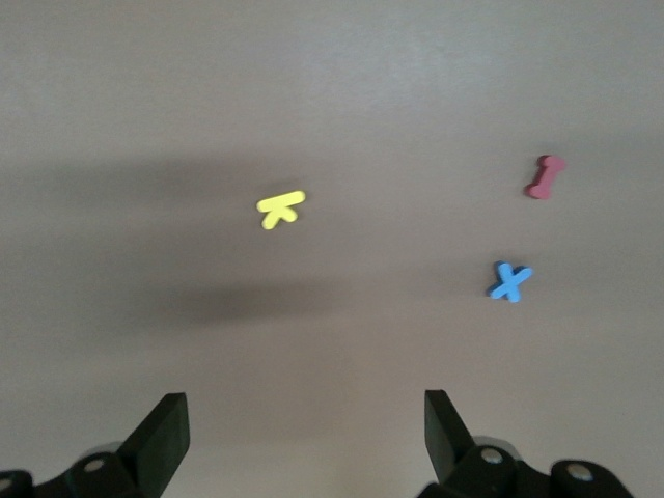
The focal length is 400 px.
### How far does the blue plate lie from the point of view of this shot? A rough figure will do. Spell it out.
No blue plate in view.

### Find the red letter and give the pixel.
[544, 175]

